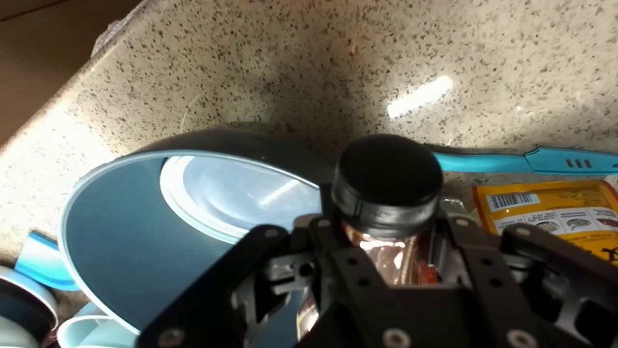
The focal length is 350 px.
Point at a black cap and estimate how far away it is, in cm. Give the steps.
Pixel: (387, 182)
Edge pixels: (334, 175), (438, 196)
Size in the image = sqrt((438 - 334)^2 + (196 - 175)^2) = 106 px
Real size: about 3.7 cm
Depth = focal length * real size / size in the image = 350 * 3.7 / 106 = 12.2 cm
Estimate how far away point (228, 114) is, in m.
0.34
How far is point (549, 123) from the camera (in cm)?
30.8
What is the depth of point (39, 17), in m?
0.71
